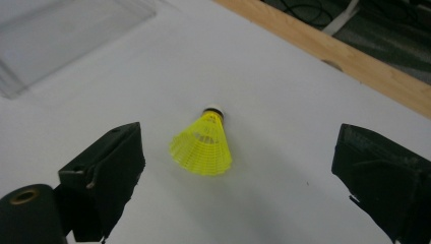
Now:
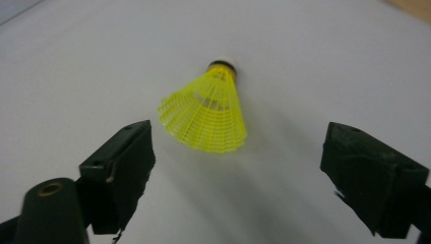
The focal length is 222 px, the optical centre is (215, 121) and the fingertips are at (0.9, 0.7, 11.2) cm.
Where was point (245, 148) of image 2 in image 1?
[231, 172]
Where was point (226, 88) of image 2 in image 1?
[216, 128]
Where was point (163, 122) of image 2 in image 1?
[171, 153]
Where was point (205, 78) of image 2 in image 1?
[201, 121]
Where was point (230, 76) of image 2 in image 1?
[218, 119]
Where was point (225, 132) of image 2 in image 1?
[216, 160]
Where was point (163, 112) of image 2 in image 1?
[172, 145]
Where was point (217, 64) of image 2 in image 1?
[209, 110]
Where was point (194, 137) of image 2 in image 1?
[193, 164]
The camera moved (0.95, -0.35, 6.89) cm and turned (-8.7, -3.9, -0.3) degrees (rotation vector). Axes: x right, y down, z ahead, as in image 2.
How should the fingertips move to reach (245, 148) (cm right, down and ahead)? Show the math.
In image 1: (231, 172)
Lens distortion: small, but the parallax is too slight for a reliable depth
Depth ~ 17.9 cm
Right of the camera = (x - centre x) * depth / focal length = (245 - 215) * 17.9 / 222 = 2.4 cm
Down from the camera = (y - centre y) * depth / focal length = (148 - 121) * 17.9 / 222 = 2.2 cm
From the fingertips = (right, down, depth) - fingertips = (2.4, 2.2, 17.9) - (0.9, 0.7, 11.2) = (1.5, 1.5, 6.7) cm
Between the fingers? no
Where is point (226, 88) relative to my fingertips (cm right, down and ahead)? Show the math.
In image 1: (216, 128)
Lens distortion: small
With the camera's turn undone = (216, 128) rotated by (8.7, 3.9, 0.3) degrees = (231, 94)
Shift in y = 94 - 88 = 6 px, too small to triangulate
Depth ~ 17.2 cm
Right of the camera = (x - centre x) * depth / focal length = (226 - 215) * 17.2 / 222 = 0.9 cm
Down from the camera = (y - centre y) * depth / focal length = (88 - 121) * 17.2 / 222 = -2.6 cm
From the fingertips = (right, down, depth) - fingertips = (0.9, -2.6, 17.2) - (0.9, 0.7, 11.2) = (0.0, -3.3, 6.0) cm
Between the fingers? no
